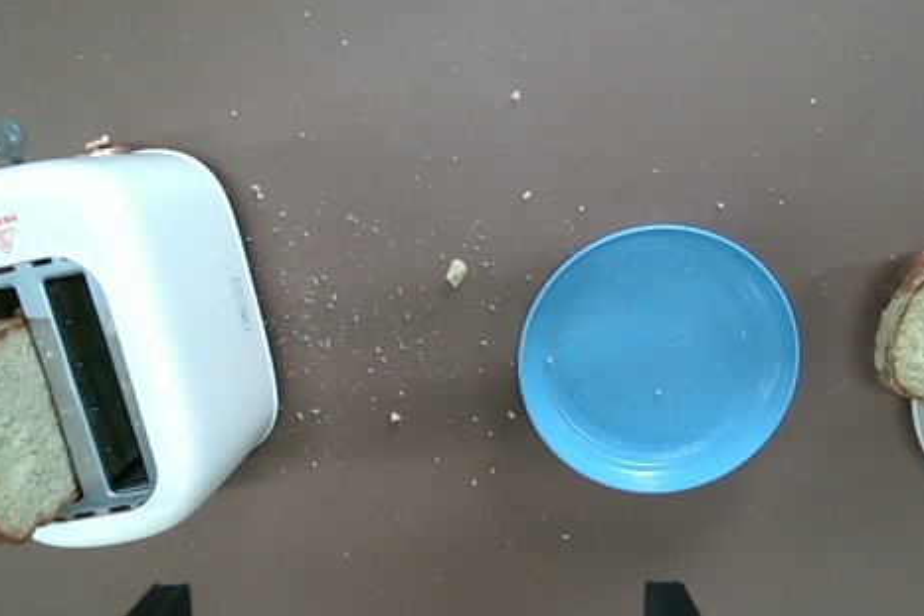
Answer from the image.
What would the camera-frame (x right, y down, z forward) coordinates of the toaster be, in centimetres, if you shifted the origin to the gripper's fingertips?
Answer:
-17.9, -9.6, 24.2
